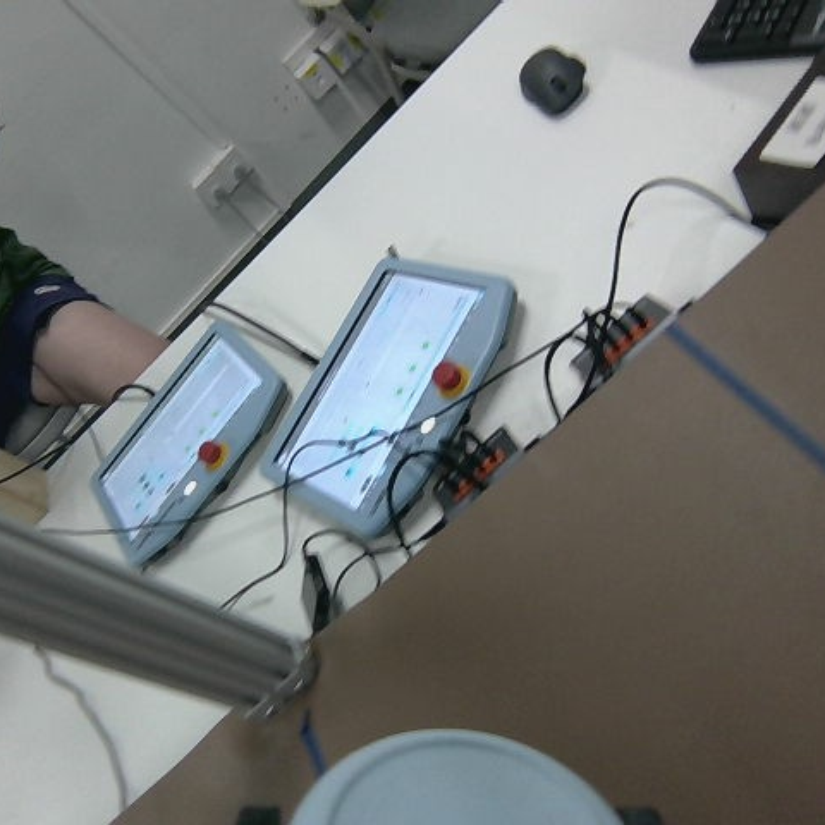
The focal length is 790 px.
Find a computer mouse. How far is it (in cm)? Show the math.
Position in the image: (550, 76)
Edges: (538, 108), (565, 54)
Span in pixels = √((565 - 538)² + (108 - 54)²) = 60 px
Physical span ≈ 6.7 cm
Distance from the camera = focal length × physical span / span in pixels = 790 × 6.7 / 60 = 88.2 cm
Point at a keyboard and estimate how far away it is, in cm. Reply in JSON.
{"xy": [745, 30], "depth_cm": 79.7}
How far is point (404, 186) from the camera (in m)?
1.052
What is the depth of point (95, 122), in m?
2.140
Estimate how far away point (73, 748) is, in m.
0.927
